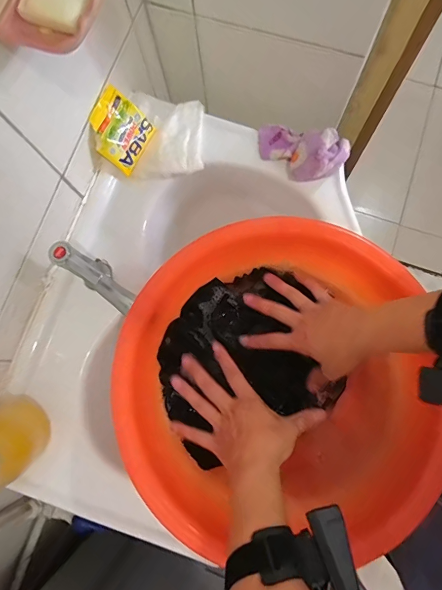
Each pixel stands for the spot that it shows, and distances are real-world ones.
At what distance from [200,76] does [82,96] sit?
26.0cm

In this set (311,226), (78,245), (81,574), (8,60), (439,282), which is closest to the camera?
(8,60)

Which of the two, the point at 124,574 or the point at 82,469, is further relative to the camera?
the point at 124,574

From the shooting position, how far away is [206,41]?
57.8 cm

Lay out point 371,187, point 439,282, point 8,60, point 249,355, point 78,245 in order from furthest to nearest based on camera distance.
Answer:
1. point 371,187
2. point 439,282
3. point 78,245
4. point 249,355
5. point 8,60

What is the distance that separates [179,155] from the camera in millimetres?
576

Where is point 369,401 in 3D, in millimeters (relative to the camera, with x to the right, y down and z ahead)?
(190, 136, 498)

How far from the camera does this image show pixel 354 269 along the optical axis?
1.521 ft

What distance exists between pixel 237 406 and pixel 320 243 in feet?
0.704

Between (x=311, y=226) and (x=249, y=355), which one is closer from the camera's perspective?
(x=311, y=226)

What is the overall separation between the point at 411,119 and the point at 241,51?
1.156 m

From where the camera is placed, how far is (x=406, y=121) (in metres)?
1.461

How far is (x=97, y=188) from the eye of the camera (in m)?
0.577

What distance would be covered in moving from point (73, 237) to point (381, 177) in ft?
4.978

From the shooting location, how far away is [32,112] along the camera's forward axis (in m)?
0.416

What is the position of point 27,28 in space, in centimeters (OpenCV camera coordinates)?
(-17.8, -24.6, 35.2)

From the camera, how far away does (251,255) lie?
49.8 centimetres

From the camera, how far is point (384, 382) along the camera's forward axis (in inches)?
19.31

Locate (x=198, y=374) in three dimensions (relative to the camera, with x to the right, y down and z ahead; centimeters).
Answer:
(-2.6, 9.4, 47.0)

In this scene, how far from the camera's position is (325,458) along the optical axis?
500 mm

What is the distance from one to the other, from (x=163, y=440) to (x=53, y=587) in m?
0.434

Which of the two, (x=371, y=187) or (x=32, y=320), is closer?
(x=32, y=320)

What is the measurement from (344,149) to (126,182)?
12.93 inches
